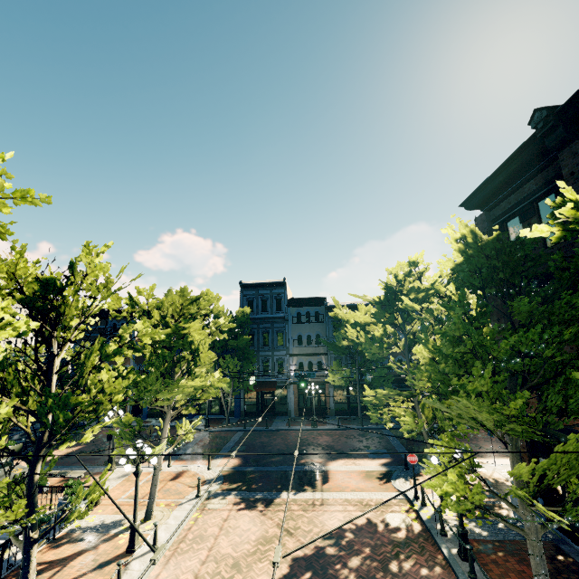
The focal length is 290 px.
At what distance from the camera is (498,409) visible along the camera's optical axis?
22.1ft

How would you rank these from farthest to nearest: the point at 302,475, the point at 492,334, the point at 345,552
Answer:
the point at 302,475 → the point at 345,552 → the point at 492,334

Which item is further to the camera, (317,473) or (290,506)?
(317,473)

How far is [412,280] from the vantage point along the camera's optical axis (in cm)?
1420

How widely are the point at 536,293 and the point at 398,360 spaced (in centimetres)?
2257

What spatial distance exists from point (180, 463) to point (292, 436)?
8.74m

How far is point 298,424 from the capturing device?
2647 cm

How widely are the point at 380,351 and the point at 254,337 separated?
20214 mm

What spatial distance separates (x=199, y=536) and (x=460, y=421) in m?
10.8

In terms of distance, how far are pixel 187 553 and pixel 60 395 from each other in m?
7.31

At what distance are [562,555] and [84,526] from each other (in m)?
17.9

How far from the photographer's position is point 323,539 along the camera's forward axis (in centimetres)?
1096

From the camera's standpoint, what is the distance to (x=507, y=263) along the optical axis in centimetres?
745

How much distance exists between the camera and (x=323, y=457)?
1892 cm

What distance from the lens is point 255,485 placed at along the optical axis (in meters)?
15.4

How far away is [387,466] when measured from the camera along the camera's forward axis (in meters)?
17.2

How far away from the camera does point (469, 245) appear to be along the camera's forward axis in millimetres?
8055

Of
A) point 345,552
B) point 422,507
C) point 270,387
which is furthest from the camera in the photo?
point 270,387

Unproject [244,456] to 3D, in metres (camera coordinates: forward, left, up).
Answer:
(19.59, 3.03, -11.30)

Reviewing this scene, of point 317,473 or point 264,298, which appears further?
point 264,298

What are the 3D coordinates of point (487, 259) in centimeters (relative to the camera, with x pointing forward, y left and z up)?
(791, -540, 83)

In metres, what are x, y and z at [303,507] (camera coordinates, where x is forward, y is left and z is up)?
(13.14, -0.64, -9.92)

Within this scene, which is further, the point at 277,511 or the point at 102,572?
the point at 277,511
